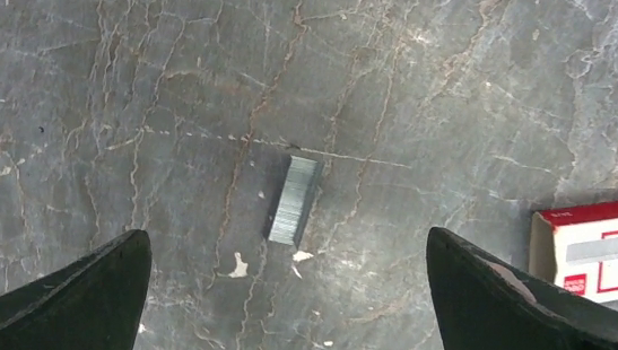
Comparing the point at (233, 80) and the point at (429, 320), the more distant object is the point at (429, 320).
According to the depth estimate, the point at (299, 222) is 19.0 cm from the camera.
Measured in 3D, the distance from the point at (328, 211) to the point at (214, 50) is 7.4 cm.
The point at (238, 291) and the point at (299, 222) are 3.8 cm apart.
